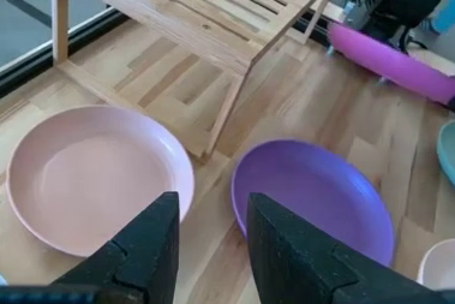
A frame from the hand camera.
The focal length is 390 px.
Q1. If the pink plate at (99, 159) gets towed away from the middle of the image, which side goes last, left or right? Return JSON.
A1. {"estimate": "right"}

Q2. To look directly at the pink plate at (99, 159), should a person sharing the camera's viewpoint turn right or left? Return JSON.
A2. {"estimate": "left"}

